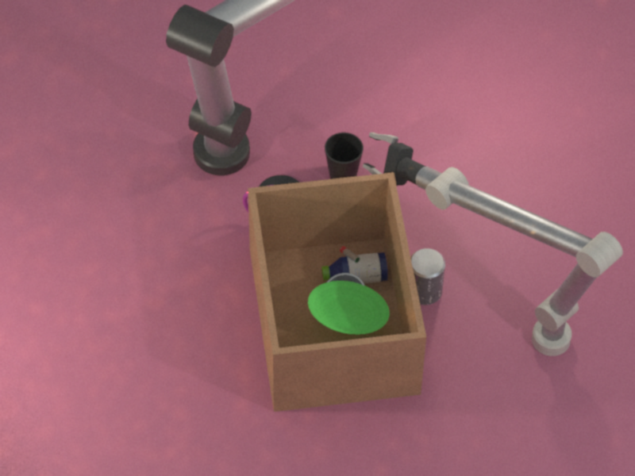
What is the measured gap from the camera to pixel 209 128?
4521 mm

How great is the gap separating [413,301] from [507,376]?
0.984ft

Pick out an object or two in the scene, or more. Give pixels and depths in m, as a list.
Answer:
- bottle (362, 270): 4.422 m
- battery (349, 254): 4.428 m

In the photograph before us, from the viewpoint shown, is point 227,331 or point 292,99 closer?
point 227,331

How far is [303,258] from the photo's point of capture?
450.3cm

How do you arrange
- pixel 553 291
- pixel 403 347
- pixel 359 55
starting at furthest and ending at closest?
pixel 359 55 > pixel 553 291 > pixel 403 347

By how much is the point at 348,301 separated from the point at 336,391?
0.21 meters

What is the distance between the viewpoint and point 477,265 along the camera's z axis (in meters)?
4.50

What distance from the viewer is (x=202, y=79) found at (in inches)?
170.76

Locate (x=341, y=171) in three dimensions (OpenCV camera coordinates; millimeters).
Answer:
(52, -142, 4558)

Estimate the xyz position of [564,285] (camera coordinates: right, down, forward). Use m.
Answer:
(0.484, 0.094, 4.178)

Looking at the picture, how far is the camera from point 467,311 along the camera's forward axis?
4435mm

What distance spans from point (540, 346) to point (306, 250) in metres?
0.54

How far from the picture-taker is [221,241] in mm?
4529

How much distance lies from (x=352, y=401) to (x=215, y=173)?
2.085 ft

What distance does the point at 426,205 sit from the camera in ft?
15.05

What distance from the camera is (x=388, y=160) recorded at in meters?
4.41

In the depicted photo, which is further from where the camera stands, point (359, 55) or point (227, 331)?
point (359, 55)
